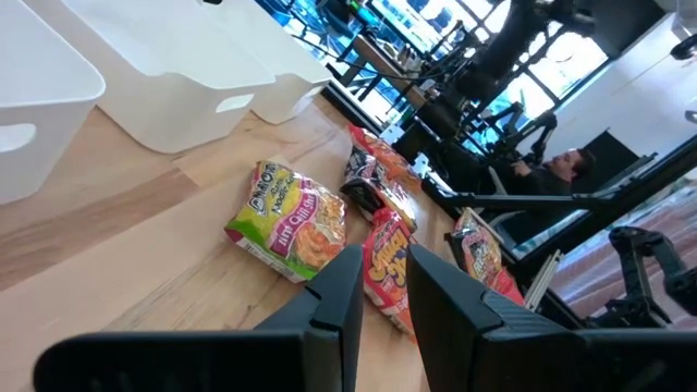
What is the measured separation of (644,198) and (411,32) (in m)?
2.567

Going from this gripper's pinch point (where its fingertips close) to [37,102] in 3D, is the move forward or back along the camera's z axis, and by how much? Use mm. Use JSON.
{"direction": "forward", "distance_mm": 44}

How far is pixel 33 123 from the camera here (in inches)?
6.28

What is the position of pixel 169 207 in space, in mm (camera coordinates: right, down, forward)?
(-139, 6, 268)

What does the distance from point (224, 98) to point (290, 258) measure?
14.5 centimetres

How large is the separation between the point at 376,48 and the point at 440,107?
49.87 inches

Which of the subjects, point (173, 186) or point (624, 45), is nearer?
point (173, 186)

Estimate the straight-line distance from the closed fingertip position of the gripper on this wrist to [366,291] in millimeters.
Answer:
232

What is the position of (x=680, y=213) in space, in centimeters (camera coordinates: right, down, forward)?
(284.9, 12.3, 302.6)

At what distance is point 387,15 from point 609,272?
10.246 feet

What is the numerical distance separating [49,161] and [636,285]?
1020mm

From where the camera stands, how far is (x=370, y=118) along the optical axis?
79.3cm

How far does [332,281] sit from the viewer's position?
78 millimetres

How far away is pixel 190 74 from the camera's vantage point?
39.2 cm

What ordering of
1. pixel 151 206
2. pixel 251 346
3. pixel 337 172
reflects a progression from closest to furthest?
pixel 251 346
pixel 151 206
pixel 337 172

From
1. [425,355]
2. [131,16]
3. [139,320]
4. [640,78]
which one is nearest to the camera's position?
[425,355]

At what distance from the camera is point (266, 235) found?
273 millimetres

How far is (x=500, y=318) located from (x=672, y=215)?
4.115 m

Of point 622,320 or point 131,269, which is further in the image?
point 622,320

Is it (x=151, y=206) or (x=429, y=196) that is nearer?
(x=151, y=206)

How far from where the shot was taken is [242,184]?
34.9cm

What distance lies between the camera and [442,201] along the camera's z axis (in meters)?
0.750

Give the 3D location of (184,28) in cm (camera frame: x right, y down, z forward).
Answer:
(-18.0, -18.4, 37.7)

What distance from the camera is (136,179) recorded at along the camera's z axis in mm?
265

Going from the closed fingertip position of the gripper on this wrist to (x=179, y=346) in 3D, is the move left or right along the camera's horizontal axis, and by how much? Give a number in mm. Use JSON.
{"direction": "left", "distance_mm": 27}

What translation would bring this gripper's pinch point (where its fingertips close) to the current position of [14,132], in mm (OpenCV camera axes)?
(-160, -49, 46)

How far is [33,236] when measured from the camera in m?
0.191
